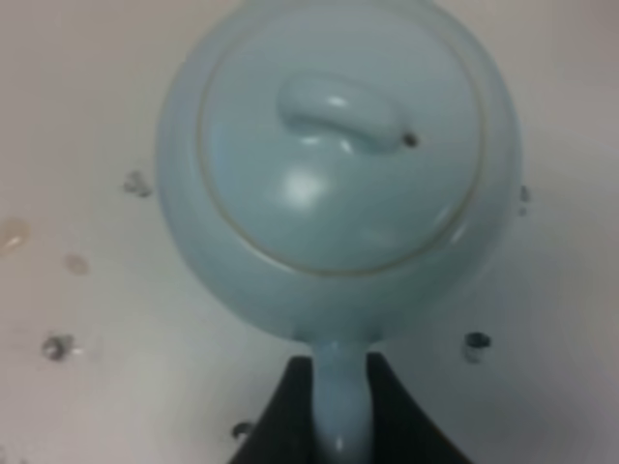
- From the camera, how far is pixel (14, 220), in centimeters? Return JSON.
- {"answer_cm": 24.3}
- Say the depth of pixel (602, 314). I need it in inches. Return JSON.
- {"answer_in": 10.6}
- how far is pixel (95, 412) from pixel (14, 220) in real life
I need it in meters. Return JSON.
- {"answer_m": 0.084}
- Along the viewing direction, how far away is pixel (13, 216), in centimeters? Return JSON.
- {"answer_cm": 24.3}
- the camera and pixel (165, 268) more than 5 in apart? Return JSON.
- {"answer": true}
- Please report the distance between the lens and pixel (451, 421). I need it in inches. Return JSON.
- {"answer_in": 10.0}
